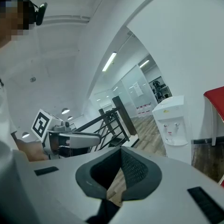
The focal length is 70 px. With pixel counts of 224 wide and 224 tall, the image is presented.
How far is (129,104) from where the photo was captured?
12.425 ft

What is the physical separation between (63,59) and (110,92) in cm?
296.3

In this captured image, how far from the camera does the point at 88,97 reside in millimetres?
3418

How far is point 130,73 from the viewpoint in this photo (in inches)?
119.81

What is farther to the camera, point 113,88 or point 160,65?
point 113,88

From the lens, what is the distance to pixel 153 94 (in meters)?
2.617

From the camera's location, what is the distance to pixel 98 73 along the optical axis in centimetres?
192.6

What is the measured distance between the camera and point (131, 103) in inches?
143.69

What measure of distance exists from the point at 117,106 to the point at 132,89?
201.5 cm

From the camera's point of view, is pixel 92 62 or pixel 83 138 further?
pixel 92 62

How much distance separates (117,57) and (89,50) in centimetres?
175.4

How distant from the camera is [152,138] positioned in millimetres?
1438

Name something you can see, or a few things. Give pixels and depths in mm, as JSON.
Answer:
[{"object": "dispenser", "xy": [173, 125], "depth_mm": 486}]

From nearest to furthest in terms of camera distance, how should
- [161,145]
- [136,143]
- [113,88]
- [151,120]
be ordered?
[161,145] < [136,143] < [151,120] < [113,88]

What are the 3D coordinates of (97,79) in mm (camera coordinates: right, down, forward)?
(-480, -1083, 2219)

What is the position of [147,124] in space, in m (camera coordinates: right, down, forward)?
(1.223, 0.432, 2.268)

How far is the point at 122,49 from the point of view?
7.746 ft

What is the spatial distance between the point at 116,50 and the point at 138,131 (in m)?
2.965
